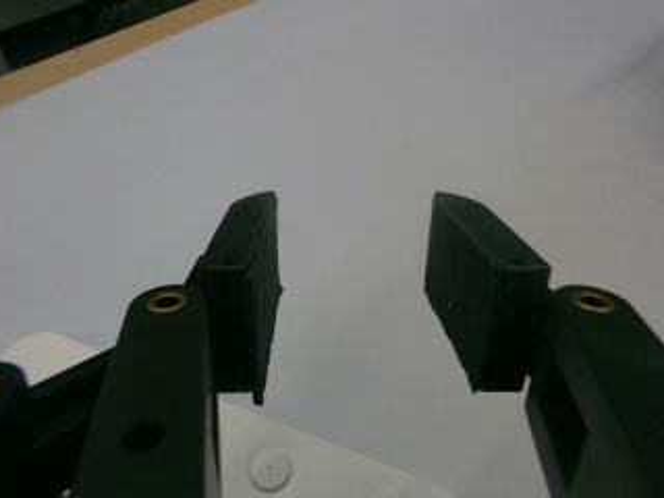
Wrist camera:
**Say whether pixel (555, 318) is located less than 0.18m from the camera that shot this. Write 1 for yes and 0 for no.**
1

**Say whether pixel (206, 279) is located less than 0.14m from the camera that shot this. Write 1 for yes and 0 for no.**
1

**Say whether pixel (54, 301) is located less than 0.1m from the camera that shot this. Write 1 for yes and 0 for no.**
0

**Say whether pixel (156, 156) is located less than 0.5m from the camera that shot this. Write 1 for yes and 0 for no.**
1

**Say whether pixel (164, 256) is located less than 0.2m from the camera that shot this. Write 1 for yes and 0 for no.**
0

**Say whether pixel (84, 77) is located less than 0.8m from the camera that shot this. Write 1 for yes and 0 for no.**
1

